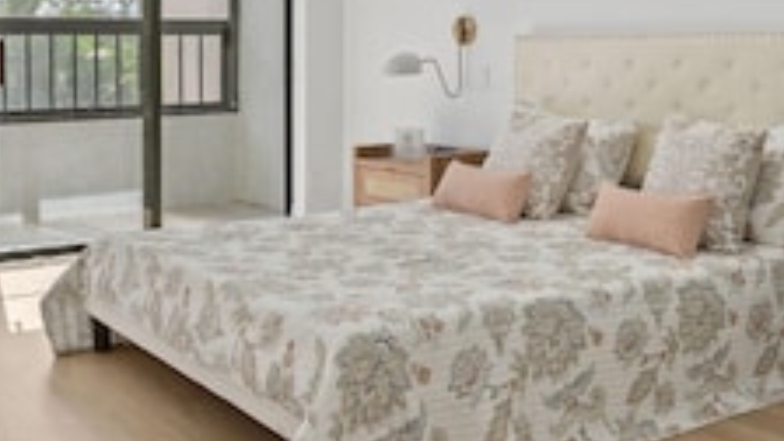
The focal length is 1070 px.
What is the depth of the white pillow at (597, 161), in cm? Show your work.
Edge pixels: (607, 120), (583, 215)
True span: about 39.9 cm
Apparent span = sqrt((607 - 583)^2 + (215 - 120)^2) = 98 px
Depth = focal length * true span / apparent span = 1070 * 39.9 / 98 = 435.6 cm
